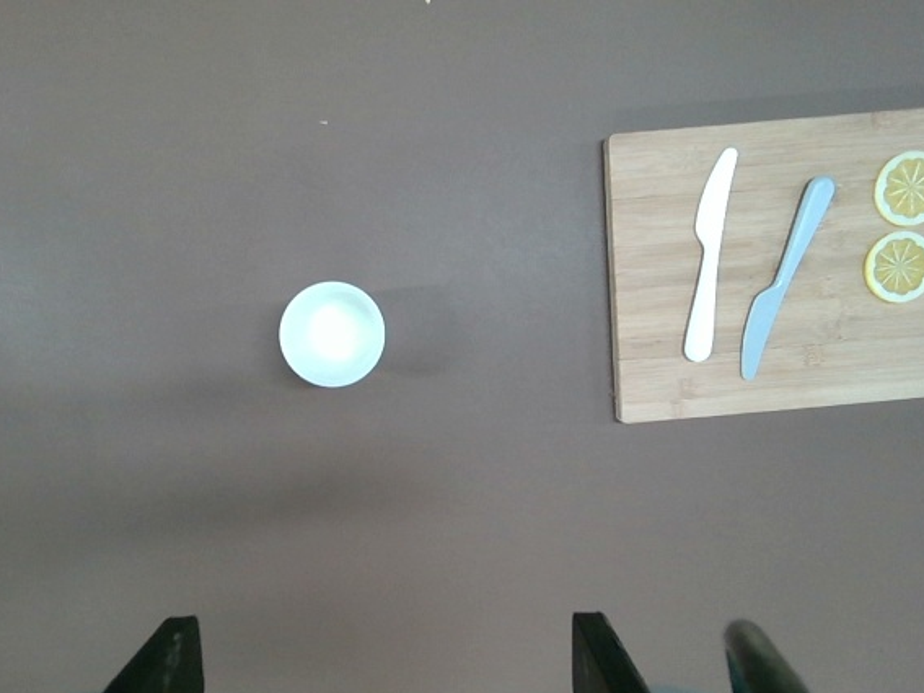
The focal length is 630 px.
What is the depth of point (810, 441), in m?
0.556
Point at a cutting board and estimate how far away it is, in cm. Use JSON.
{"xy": [844, 346], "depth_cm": 53.4}
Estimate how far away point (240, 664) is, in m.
0.576
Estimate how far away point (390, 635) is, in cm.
57.5
